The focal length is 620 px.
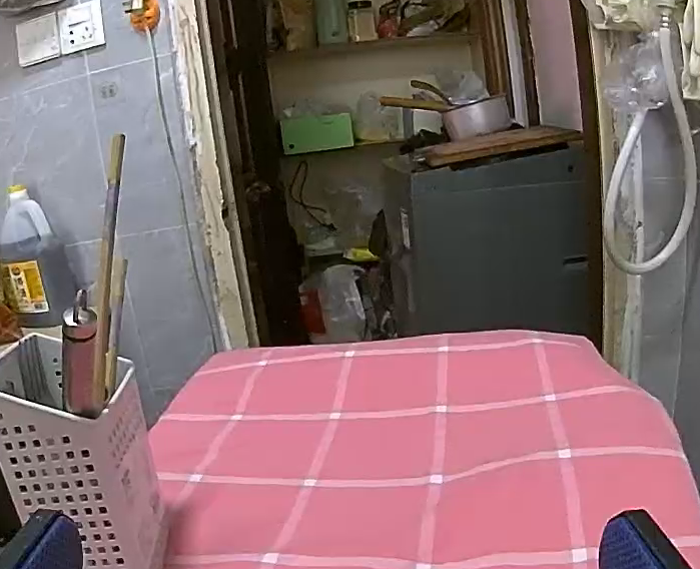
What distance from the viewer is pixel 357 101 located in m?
2.255

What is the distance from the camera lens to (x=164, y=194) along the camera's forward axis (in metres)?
1.027

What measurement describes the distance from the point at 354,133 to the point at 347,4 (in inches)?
20.05

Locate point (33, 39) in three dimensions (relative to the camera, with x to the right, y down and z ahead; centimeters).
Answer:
(-55.5, -44.9, 93.4)

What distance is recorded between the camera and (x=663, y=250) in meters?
1.002

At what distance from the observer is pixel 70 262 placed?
41.49 inches

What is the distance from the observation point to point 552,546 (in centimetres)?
35.9

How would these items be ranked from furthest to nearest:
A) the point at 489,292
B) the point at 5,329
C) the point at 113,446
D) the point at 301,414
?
the point at 489,292 → the point at 5,329 → the point at 301,414 → the point at 113,446

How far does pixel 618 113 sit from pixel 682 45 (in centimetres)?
21.2

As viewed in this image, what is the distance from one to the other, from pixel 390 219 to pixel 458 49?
2.876ft

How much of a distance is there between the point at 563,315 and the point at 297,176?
1203 mm

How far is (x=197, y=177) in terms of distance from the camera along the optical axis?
102.3 cm

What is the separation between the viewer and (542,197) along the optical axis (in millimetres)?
1395

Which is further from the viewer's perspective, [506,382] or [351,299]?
[351,299]

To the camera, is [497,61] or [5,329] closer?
[5,329]

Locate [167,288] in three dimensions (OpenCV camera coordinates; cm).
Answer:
(-32.5, 0.3, 107.0)

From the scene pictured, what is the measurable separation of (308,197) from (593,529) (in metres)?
2.022

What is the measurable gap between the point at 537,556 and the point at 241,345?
82.7 centimetres

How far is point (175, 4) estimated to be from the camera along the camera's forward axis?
94.1 cm

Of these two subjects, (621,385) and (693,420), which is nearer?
(621,385)

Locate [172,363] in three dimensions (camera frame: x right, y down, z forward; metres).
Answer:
(-0.329, 0.143, 1.108)

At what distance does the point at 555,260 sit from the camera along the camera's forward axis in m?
1.431

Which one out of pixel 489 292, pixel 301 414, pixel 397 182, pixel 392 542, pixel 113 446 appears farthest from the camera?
pixel 397 182
